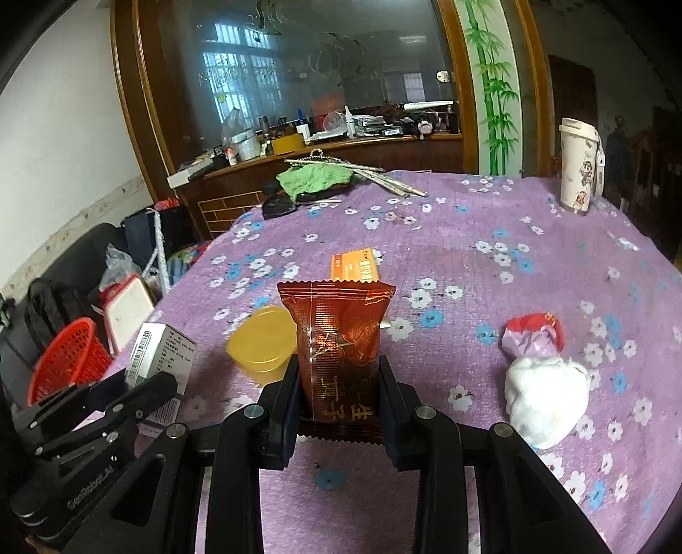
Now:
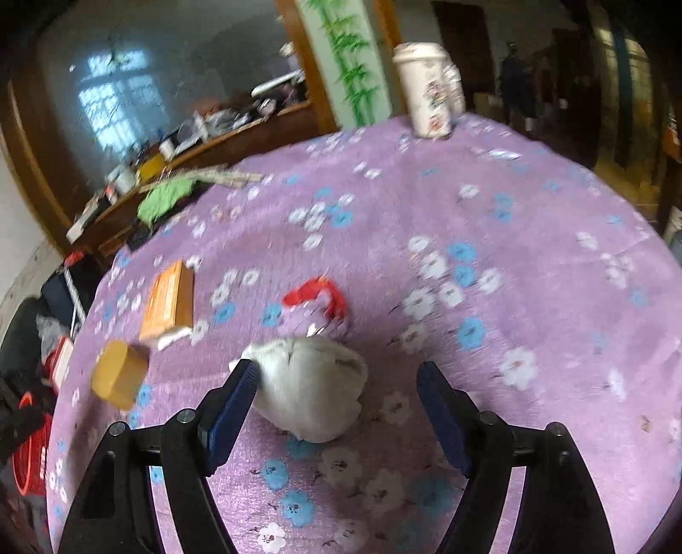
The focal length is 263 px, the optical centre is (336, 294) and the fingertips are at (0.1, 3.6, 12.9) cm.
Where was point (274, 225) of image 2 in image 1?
[463, 249]
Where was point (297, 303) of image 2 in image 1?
[520, 330]
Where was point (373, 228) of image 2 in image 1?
[553, 282]
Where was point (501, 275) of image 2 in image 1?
[636, 347]
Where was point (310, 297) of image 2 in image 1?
[535, 328]
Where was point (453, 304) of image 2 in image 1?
[611, 360]
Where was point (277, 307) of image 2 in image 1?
[490, 329]
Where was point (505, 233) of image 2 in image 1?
[637, 315]
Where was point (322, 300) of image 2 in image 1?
[550, 333]
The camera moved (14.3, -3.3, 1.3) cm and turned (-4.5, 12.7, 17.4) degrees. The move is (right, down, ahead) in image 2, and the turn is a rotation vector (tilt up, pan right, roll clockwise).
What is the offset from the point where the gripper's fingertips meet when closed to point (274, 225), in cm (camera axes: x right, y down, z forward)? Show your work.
Same point in image 1: (463, 249)
Lens distortion: too large to triangulate
Estimated depth ≈ 31.5 cm
Right of the camera ≈ -7.7 cm
Down from the camera ≈ -8.6 cm
From the fingertips = (right, down, depth) − fingertips = (-7.7, -8.6, 31.5) − (0.1, 3.6, 12.9) = (-7.8, -12.2, 18.6) cm
Between the fingers? no
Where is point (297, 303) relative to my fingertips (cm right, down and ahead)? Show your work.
Same point in image 1: (520, 330)
Lens distortion: too large to triangulate
Estimated depth ≈ 19.2 cm
Right of the camera = (x − centre x) × depth ÷ focal length = (297 − 336) × 19.2 ÷ 263 = -2.8 cm
Down from the camera = (y − centre y) × depth ÷ focal length = (303 − 294) × 19.2 ÷ 263 = 0.7 cm
From the fingertips = (right, down, depth) − fingertips = (-2.8, 0.7, 19.2) − (0.1, 3.6, 12.9) = (-2.9, -2.9, 6.3) cm
Between the fingers? no
